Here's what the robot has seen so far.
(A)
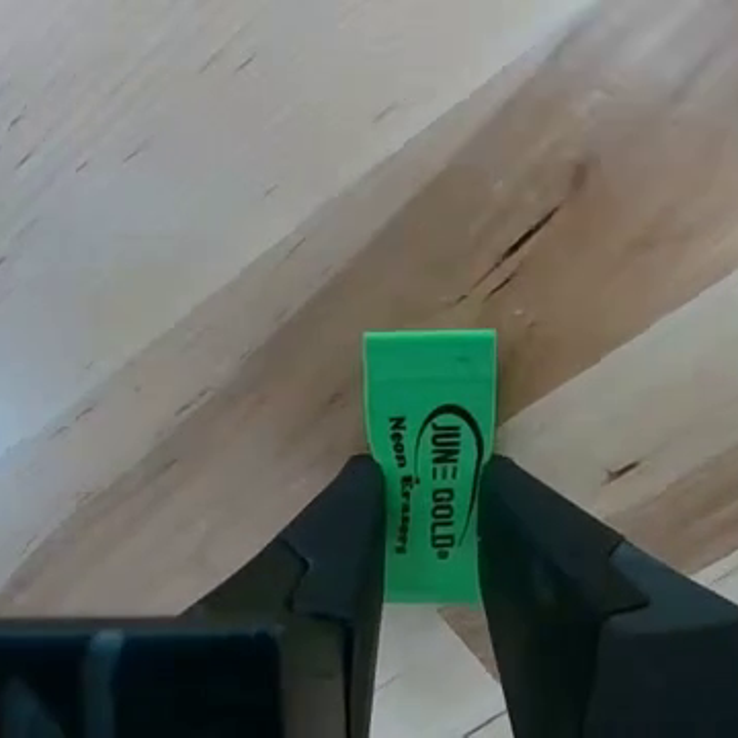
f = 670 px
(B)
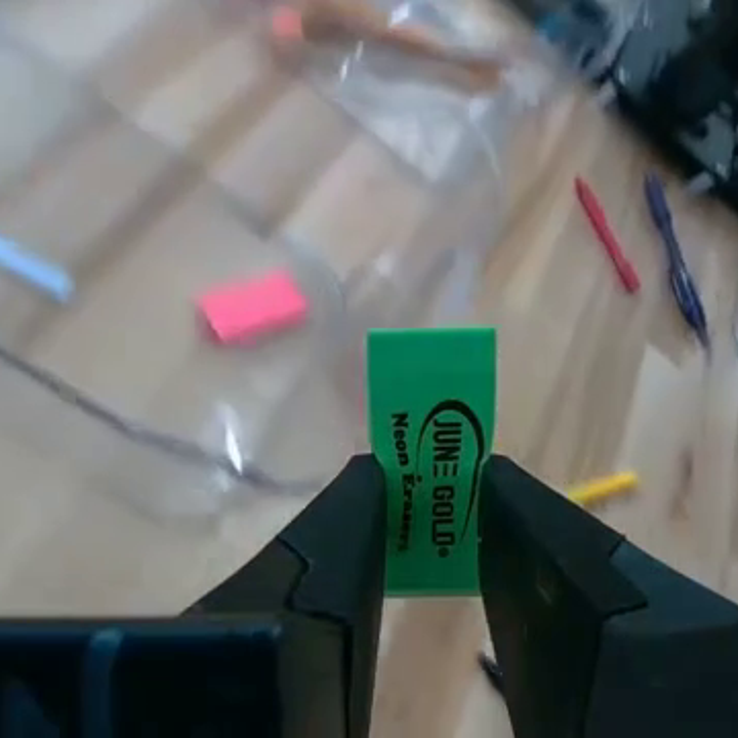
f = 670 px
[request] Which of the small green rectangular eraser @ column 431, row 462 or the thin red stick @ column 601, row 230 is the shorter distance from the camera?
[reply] Closer: the small green rectangular eraser
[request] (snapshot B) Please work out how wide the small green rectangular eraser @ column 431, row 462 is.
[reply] Close to 0.016 m.
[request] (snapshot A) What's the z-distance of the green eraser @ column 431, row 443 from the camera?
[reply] About 0.097 m.
